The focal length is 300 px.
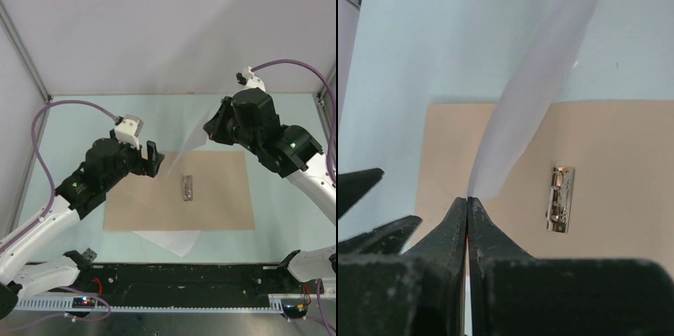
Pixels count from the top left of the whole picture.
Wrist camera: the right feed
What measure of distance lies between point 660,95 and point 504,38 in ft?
0.922

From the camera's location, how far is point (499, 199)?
1.701 feet

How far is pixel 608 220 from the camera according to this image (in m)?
0.449

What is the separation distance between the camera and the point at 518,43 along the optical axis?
54.6cm

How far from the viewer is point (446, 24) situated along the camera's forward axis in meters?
0.618

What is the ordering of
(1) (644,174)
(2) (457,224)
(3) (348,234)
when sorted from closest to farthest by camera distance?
(2) (457,224), (1) (644,174), (3) (348,234)

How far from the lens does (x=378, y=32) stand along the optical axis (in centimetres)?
70.3

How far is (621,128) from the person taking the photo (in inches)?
18.13

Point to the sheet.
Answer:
(526, 105)

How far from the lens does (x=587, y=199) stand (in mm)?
464

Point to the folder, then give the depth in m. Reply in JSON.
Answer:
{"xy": [652, 175], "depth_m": 0.437}

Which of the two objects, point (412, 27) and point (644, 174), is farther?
point (412, 27)

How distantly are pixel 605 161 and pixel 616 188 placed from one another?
4.2 centimetres

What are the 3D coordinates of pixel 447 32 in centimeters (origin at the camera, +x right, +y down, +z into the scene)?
(-12.2, -28.3, 61.5)

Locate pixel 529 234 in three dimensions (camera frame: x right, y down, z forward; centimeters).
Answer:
(3.6, 10.7, 49.0)

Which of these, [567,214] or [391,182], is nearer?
[567,214]

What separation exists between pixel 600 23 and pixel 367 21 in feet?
1.863

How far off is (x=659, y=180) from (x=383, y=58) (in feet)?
2.038

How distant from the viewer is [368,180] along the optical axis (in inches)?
11.99
